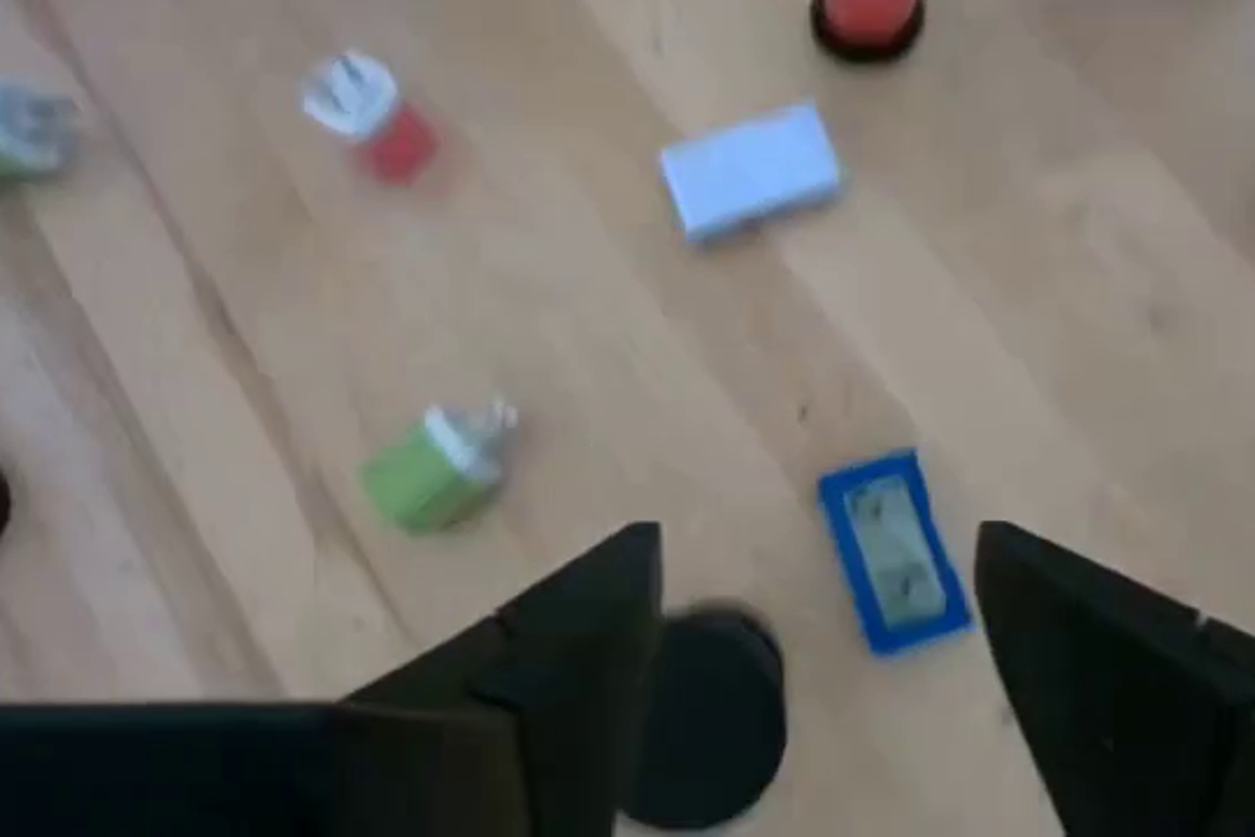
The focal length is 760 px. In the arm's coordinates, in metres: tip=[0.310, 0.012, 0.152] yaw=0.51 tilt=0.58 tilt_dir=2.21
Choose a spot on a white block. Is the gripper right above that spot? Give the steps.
White block: at (751, 170)
Going straight down, the gripper lands at: (814, 572)
Offset right in the picture ≈ -0.020 m
Offset up in the picture ≈ 0.144 m
Picture right, in the arm's axes = (cos(yaw), sin(yaw)) = (cos(0.51), sin(0.51)) = (0.873, 0.488)
Picture up, in the arm's axes = (-sin(yaw), cos(yaw)) = (-0.488, 0.873)
Move = offset right × picture right + offset up × picture up = -0.020 × (0.873, 0.488) + 0.144 × (-0.488, 0.873) = (-0.088, 0.116) m
New position = tip + move = (0.310, 0.012) + (-0.088, 0.116) = (0.222, 0.128) m
Distance to move = √((-0.088)² + 0.116²) = 0.146 m
Lined up (within 0.02 m)? 0.146 ≥ 0.02, so no
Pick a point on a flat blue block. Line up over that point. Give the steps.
Flat blue block: at (893, 554)
Going straight down, the gripper lands at: (814, 572)
Offset right in the picture ≈ 0.026 m
Offset up in the picture ≈ 0.006 m
Picture right, in the arm's axes = (cos(yaw), sin(yaw)) = (cos(0.51), sin(0.51)) = (0.873, 0.488)
Picture up, in the arm's axes = (-sin(yaw), cos(yaw)) = (-0.488, 0.873)
Move = offset right × picture right + offset up × picture up = 0.026 × (0.873, 0.488) + 0.006 × (-0.488, 0.873) = (0.020, 0.018) m
New position = tip + move = (0.310, 0.012) + (0.020, 0.018) = (0.330, 0.030) m
Distance to move = √(0.020² + 0.018²) = 0.027 m
Already lined up (within 0.02 m)? 0.027 ≥ 0.02, so no
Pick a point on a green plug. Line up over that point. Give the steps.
Green plug: at (433, 466)
Going straight down, the gripper lands at: (814, 572)
Offset right in the picture ≈ -0.124 m
Offset up in the picture ≈ 0.033 m
Picture right, in the arm's axes = (cos(yaw), sin(yaw)) = (cos(0.51), sin(0.51)) = (0.873, 0.488)
Picture up, in the arm's axes = (-sin(yaw), cos(yaw)) = (-0.488, 0.873)
Move = offset right × picture right + offset up × picture up = -0.124 × (0.873, 0.488) + 0.033 × (-0.488, 0.873) = (-0.124, -0.032) m
New position = tip + move = (0.310, 0.012) + (-0.124, -0.032) = (0.186, -0.020) m
Distance to move = √((-0.124)² + (-0.032)²) = 0.128 m
Already lined up (within 0.02 m)? 0.128 ≥ 0.02, so no
